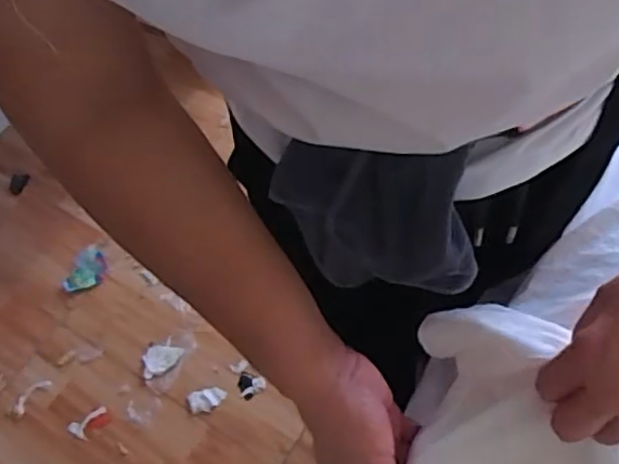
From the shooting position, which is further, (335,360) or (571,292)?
(571,292)

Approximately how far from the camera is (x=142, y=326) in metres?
1.34

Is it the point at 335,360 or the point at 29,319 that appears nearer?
the point at 335,360

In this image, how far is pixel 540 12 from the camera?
0.23 meters

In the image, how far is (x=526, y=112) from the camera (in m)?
0.29

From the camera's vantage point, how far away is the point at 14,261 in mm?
1464

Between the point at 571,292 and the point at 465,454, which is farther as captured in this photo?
the point at 571,292

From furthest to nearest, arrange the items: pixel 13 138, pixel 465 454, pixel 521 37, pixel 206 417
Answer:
1. pixel 13 138
2. pixel 206 417
3. pixel 465 454
4. pixel 521 37

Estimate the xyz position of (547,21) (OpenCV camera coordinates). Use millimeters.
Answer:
(87, -77, 231)

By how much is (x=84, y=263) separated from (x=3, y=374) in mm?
287

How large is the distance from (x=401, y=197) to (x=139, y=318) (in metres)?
1.07

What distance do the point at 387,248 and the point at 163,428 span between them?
94.7 cm

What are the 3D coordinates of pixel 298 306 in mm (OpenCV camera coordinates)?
(-7, 47, 403)

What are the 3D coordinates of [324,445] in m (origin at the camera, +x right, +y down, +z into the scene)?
(0.010, 0.136, 0.403)

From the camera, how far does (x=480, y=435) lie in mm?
419

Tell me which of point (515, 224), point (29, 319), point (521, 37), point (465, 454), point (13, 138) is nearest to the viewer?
point (521, 37)

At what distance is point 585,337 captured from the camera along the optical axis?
0.36 m

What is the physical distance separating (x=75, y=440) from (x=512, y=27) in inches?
47.97

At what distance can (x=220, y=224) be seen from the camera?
37.6 cm

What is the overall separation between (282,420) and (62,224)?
2.347ft

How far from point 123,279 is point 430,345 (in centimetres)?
103.6

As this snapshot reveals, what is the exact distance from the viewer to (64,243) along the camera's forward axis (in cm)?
148.1

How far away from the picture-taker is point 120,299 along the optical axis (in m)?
1.37
